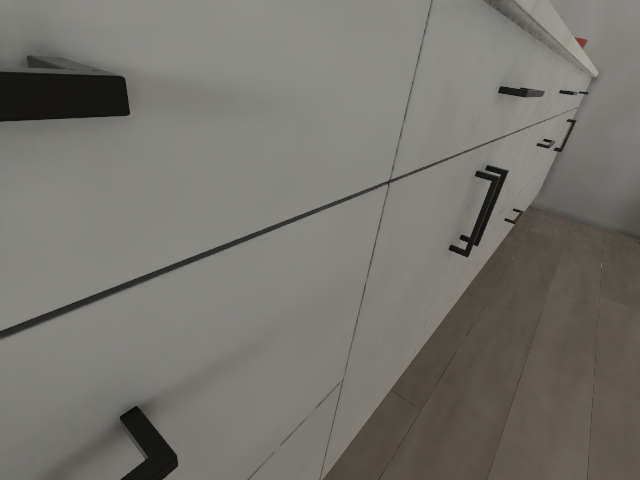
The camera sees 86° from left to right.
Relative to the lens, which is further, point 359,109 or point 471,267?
point 471,267

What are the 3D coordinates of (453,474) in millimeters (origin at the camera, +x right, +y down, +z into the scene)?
(308, 540, 784)

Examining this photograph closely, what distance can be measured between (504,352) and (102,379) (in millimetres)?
1267

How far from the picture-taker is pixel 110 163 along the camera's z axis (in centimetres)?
13.2

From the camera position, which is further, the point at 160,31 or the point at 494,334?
the point at 494,334

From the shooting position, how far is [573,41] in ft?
2.63

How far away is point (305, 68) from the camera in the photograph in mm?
192

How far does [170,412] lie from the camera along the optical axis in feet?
0.71

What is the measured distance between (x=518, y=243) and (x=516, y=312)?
0.72m

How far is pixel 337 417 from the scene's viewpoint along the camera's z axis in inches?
21.41

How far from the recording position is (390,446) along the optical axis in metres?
0.82

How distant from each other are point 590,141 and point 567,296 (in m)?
1.32

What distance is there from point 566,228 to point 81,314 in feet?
8.88

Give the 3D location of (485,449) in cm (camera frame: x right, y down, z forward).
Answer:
(41.2, 52.1, 84.6)

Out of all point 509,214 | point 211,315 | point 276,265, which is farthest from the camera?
point 509,214

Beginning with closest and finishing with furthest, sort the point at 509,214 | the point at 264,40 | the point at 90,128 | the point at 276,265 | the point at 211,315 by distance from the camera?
1. the point at 90,128
2. the point at 264,40
3. the point at 211,315
4. the point at 276,265
5. the point at 509,214

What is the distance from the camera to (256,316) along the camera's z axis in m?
0.25

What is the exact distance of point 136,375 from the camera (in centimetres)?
18.4

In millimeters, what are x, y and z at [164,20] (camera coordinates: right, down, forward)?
(-58, -82, 127)

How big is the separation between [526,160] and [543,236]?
115.1cm

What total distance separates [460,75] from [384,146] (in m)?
0.16

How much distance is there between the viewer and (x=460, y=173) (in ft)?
1.79

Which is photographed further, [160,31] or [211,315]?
[211,315]
